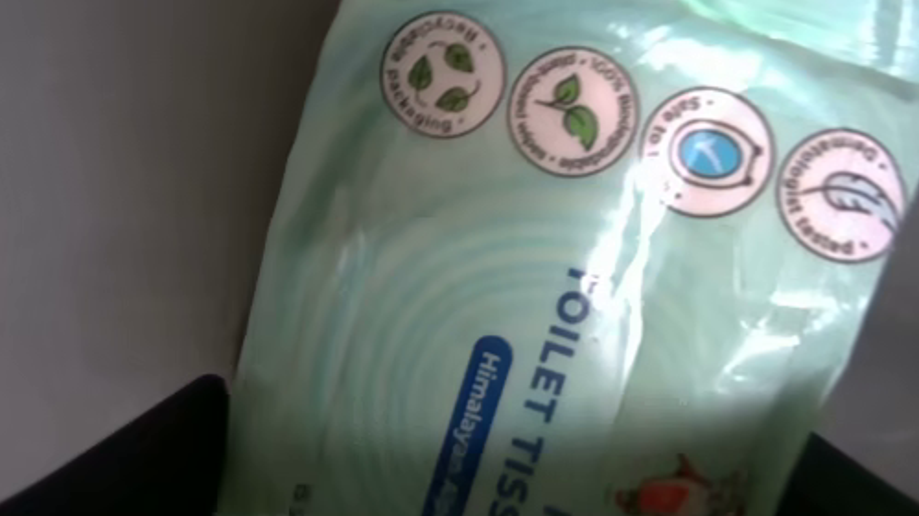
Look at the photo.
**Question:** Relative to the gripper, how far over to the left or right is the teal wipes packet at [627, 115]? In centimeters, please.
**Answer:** Right 2.0 cm

